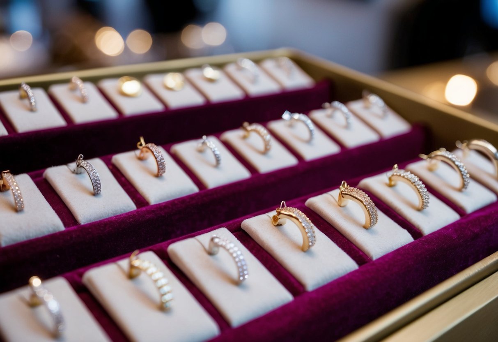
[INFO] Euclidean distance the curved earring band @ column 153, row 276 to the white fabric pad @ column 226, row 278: 23 millimetres.
